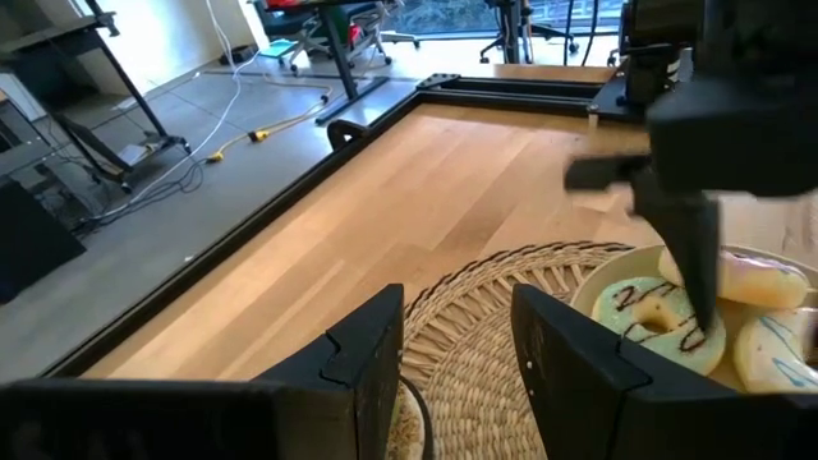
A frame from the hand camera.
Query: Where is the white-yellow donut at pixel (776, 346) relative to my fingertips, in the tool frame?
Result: right 7.1 inches / down 2.9 inches / forward 3.4 inches
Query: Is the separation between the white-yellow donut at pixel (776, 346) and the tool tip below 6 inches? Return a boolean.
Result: false
